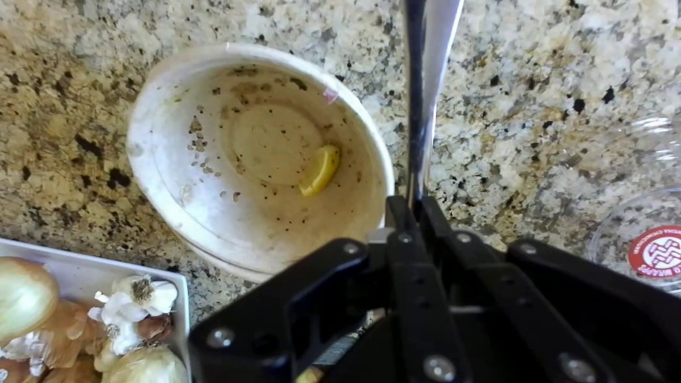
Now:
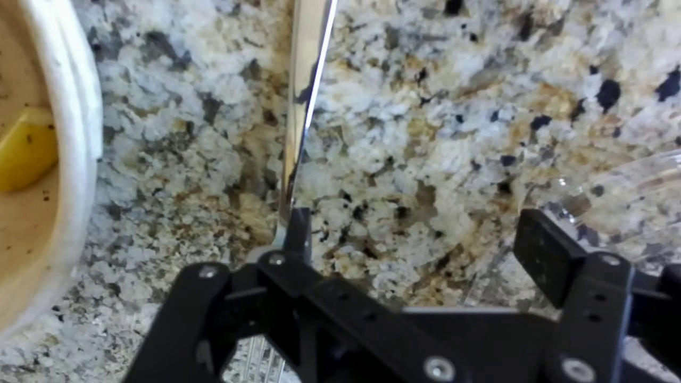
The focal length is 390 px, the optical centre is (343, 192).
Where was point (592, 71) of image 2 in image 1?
[568, 96]
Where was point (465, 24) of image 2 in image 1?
[501, 88]
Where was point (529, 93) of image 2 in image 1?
[539, 112]
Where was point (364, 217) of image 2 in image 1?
[464, 186]
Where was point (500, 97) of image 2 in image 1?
[525, 116]
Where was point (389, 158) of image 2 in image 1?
[473, 155]
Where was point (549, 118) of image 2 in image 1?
[551, 121]
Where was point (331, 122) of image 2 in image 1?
[441, 143]
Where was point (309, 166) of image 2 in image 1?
[433, 166]
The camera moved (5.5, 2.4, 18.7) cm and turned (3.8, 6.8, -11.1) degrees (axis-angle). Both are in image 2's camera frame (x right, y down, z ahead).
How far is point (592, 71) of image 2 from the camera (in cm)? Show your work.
In image 1: (568, 96)
Lens distortion: small
Corrected for the turn = (568, 96) rotated by (-3.8, -6.8, 11.1) degrees = (519, 165)
Shift in y = 165 - 71 = 94 px
Pixels from centre = 165 - 192 = -27 px
Depth = (focal length * move down - pixels from centre * move ahead) / shift = (390 * 2.4 - (-27) * 18.7) / 94 = (936 - (-504.9)) / 94 = 1440.9 / 94 = 15.3 cm
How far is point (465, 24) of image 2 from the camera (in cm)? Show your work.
In image 1: (501, 88)
Lens distortion: small
Corrected for the turn = (501, 88) rotated by (-3.8, -6.8, 11.1) degrees = (461, 145)
Shift in y = 145 - 24 = 121 px
Pixels from centre = 145 - 192 = -47 px
Depth = (focal length * move down - pixels from centre * move ahead) / shift = (390 * 2.4 - (-47) * 18.7) / 121 = (936 - (-878.9)) / 121 = 1814.9 / 121 = 15.0 cm
